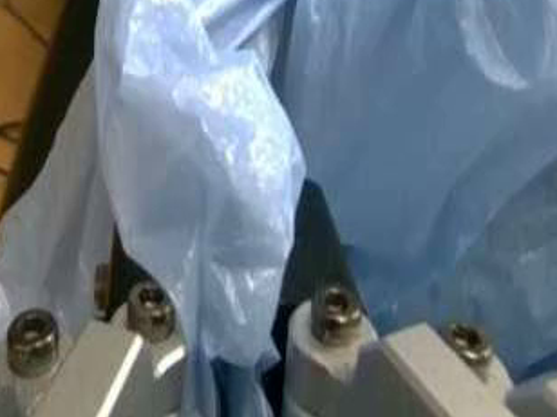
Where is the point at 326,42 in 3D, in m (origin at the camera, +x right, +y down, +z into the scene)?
(0.009, -0.025, 0.122)

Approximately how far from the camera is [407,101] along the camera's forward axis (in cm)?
13.5

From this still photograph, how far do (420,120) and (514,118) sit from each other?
0.018 metres

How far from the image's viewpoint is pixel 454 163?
0.458 feet

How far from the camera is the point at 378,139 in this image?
0.457ft

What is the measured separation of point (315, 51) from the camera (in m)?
0.121

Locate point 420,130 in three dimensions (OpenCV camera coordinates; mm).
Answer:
(31, -13, 138)

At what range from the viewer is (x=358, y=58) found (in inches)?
5.06

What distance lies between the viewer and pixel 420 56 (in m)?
0.131

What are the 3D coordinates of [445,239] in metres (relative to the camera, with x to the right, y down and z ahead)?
(0.040, 0.005, 0.154)

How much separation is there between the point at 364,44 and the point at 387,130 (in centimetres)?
1.8

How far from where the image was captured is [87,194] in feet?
0.408

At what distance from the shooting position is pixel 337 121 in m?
0.134

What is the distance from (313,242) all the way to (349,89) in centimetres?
3.2

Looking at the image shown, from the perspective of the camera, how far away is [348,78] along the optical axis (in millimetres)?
130

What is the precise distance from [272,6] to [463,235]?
0.071 metres
